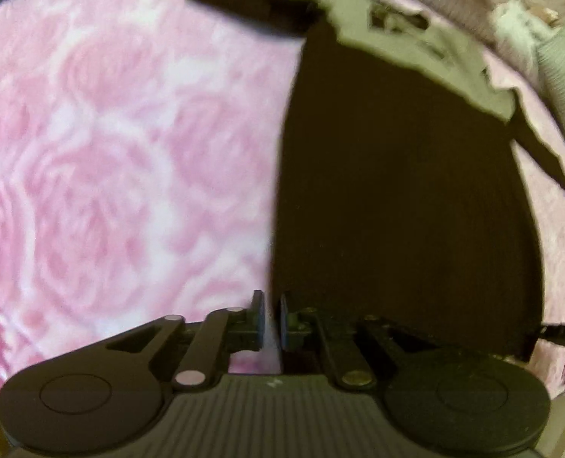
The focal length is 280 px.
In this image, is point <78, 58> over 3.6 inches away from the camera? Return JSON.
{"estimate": true}
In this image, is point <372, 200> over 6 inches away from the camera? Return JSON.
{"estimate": true}
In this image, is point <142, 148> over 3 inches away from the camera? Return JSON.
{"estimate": true}
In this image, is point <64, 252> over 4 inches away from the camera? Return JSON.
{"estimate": true}
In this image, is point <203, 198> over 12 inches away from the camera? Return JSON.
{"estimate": false}
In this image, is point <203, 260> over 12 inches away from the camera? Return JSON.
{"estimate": false}
